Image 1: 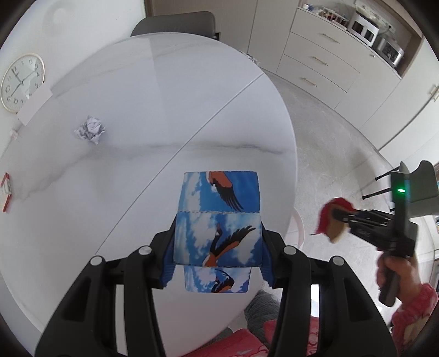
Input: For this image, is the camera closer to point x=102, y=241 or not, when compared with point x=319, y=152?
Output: Yes
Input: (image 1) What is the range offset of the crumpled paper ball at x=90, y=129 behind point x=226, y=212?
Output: 16.7 cm
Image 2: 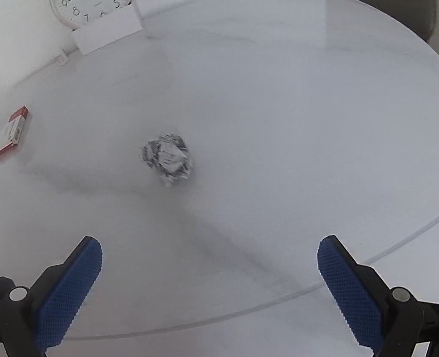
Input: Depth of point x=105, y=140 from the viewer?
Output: 39.0 cm
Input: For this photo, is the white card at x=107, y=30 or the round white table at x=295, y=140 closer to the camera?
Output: The round white table
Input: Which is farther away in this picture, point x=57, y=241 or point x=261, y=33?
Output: Point x=261, y=33
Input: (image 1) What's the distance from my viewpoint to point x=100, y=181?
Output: 26.1 cm
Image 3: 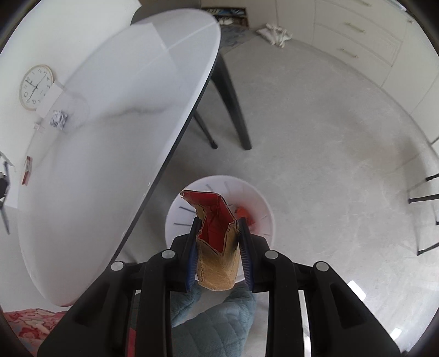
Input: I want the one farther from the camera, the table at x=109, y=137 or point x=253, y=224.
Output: Point x=253, y=224
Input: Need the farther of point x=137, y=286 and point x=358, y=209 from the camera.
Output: Point x=358, y=209
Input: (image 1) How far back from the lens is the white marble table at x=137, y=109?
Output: 33.3 cm
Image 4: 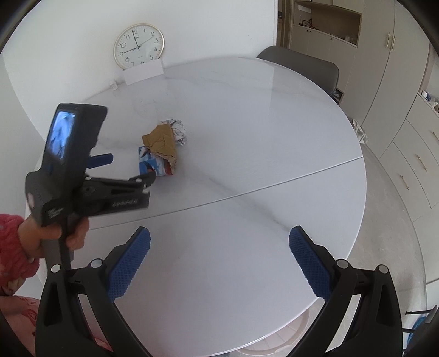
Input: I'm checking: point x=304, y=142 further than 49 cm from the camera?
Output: No
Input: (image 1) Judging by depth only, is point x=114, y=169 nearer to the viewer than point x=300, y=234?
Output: Yes
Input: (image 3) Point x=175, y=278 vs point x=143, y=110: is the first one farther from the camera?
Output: No
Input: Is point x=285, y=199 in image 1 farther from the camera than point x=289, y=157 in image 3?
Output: No
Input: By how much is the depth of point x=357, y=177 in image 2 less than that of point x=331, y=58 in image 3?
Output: 75.1 cm
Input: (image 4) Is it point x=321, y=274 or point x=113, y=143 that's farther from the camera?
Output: Point x=113, y=143
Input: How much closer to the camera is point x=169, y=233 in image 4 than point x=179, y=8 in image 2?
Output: 39.6 cm
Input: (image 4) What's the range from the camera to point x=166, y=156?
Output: 26.4 cm
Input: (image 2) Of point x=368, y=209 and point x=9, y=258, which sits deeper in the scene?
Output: Point x=9, y=258
